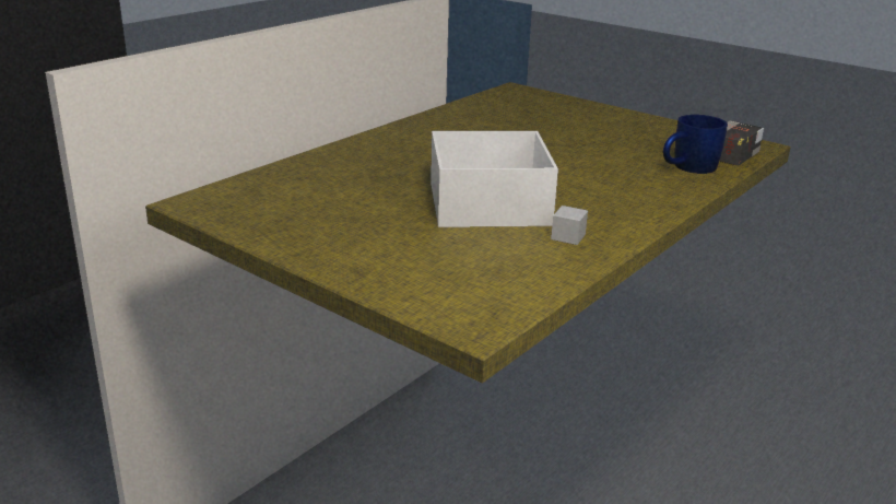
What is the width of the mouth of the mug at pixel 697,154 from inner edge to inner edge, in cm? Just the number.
6.4
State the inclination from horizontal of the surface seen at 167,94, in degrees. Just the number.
90
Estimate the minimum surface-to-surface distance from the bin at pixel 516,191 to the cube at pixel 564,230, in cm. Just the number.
1.4
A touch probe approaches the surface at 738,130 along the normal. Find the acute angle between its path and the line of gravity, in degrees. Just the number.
0
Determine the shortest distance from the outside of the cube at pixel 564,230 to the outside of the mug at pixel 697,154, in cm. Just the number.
25.7
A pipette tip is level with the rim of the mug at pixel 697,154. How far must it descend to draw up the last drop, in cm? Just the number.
6.3
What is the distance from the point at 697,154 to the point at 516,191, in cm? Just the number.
35.2
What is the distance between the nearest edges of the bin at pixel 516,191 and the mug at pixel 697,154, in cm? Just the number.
19.7
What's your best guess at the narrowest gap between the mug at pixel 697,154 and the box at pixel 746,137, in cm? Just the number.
1.0
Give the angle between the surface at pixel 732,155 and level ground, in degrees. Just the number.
90
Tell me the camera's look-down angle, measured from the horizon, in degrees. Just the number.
26
